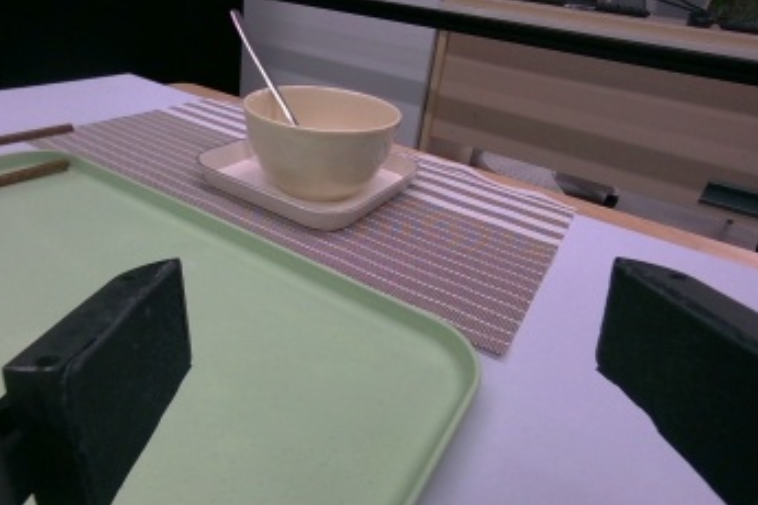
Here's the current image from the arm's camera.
* **the striped placemat near (451, 247) distance from the tray near (313, 416):** 7 inches
* **breadth of the bowl:** 4 inches
* **proximity winner the tray near (313, 416) vs the striped placemat:** the tray
